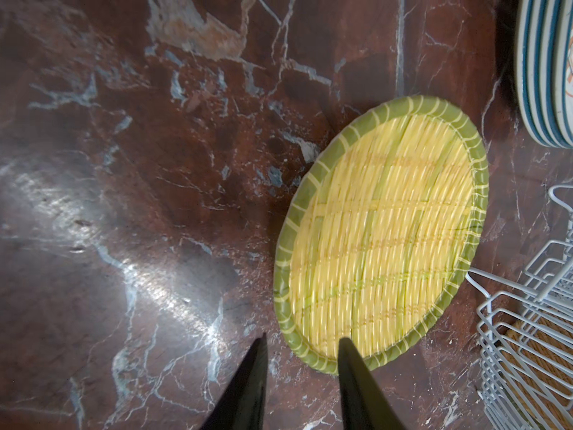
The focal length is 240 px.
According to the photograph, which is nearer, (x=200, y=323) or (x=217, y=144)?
(x=217, y=144)

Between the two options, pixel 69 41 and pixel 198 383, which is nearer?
pixel 69 41

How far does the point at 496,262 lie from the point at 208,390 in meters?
0.314

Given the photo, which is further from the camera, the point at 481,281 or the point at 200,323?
the point at 481,281

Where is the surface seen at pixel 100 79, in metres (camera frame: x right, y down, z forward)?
(-0.068, -0.047, 0.094)

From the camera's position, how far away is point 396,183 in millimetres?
152

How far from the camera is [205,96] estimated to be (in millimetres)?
108

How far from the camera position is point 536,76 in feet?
0.471

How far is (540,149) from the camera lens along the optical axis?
22.9 cm

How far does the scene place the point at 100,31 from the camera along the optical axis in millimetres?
90

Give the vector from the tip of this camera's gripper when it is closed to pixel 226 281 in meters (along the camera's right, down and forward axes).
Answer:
(-0.040, -0.015, 0.043)

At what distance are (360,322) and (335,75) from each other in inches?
6.13

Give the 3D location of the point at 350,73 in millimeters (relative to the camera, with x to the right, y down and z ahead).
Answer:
(36, -73, 130)

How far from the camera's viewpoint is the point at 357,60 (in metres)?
0.129

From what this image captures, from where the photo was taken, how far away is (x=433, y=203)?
0.172 m

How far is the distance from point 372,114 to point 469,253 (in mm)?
158

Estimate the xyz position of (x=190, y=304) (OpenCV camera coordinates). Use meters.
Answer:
(-0.051, 0.045, 0.133)

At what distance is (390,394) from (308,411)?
0.355 feet

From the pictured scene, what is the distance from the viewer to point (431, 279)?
19.6 cm

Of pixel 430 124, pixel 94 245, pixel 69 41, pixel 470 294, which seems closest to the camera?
pixel 69 41

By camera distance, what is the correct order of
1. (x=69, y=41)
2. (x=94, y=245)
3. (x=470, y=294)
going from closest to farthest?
(x=69, y=41)
(x=94, y=245)
(x=470, y=294)

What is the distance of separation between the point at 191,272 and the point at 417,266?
16.7 centimetres

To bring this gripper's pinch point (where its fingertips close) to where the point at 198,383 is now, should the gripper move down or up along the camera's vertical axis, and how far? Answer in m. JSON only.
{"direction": "down", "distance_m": 0.046}

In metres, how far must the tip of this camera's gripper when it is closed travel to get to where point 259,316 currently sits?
0.065

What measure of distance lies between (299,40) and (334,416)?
0.911ft

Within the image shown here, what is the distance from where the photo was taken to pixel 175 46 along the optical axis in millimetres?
99

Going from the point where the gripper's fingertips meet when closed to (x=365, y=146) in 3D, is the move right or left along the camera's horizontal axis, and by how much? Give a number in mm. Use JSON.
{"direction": "right", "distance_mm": 35}
